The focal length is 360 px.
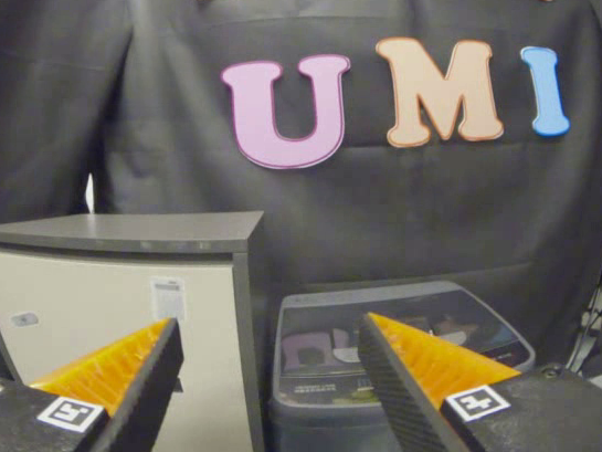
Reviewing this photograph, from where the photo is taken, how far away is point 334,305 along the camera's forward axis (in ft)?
2.179

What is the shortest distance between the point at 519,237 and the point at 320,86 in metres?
0.685

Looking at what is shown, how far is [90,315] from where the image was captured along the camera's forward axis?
1.126ft

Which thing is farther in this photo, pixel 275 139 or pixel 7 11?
pixel 275 139

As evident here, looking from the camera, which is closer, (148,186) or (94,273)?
(94,273)

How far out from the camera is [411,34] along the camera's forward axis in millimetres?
751

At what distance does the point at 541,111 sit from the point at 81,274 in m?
1.103

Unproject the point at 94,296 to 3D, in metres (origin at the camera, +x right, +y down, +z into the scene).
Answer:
(-0.218, 0.096, 0.340)

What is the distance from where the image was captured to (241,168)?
2.714 feet

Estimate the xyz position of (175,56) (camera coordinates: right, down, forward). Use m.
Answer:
(-0.315, -0.481, 0.775)

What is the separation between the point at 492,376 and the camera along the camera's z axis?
0.094 meters

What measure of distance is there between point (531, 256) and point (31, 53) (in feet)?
4.368

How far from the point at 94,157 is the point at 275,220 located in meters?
0.486

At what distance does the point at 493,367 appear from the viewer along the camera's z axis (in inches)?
3.92

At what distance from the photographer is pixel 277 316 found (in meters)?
0.666

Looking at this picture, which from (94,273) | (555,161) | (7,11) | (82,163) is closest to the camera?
(94,273)

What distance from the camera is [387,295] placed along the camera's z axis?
0.672 metres

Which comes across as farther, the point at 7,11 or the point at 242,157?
the point at 242,157

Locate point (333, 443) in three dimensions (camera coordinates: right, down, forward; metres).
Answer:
(0.048, 0.329, 0.389)

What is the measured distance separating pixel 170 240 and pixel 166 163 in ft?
1.823

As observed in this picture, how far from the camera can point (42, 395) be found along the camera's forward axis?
69 mm

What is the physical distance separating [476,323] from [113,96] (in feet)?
3.220

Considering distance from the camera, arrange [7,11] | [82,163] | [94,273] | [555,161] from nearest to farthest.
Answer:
1. [94,273]
2. [7,11]
3. [82,163]
4. [555,161]
